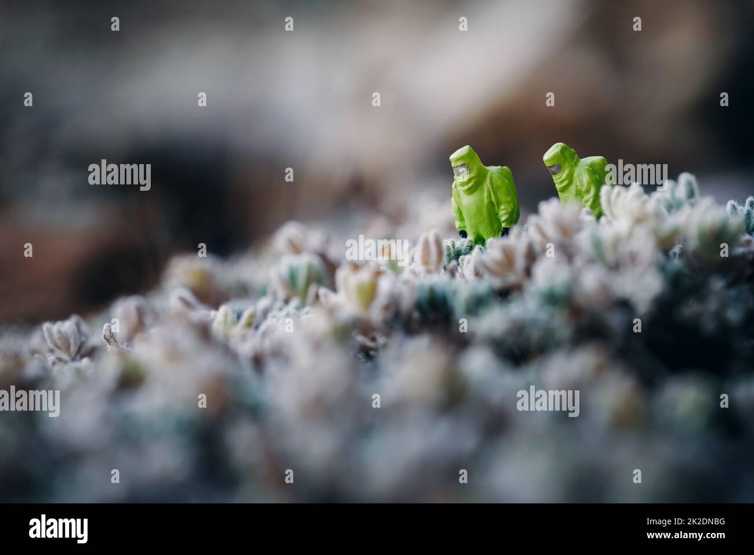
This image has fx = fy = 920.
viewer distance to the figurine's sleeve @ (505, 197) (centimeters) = 19
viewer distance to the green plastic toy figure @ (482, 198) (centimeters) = 19
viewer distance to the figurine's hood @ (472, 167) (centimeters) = 19
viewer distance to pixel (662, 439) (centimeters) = 14
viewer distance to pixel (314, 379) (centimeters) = 14
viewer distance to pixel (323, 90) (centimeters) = 23
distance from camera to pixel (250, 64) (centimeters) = 23
